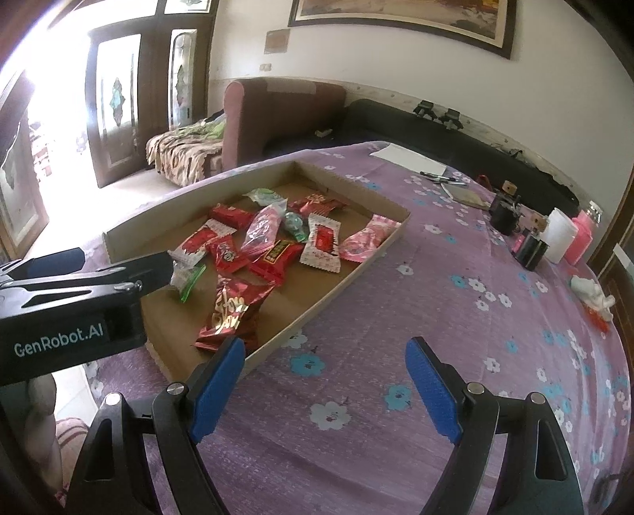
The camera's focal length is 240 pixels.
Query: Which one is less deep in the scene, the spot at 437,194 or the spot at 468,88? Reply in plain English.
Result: It looks like the spot at 437,194 is nearer.
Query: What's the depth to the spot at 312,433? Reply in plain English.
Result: Its depth is about 5.1 inches.
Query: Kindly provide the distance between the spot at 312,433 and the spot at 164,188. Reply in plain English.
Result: Estimated: 90.0 inches.
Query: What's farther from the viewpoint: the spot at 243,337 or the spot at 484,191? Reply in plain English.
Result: The spot at 484,191 sits farther back.
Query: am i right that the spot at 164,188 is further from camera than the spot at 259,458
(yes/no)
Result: yes
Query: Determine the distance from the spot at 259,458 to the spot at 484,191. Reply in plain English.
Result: roughly 28.4 inches
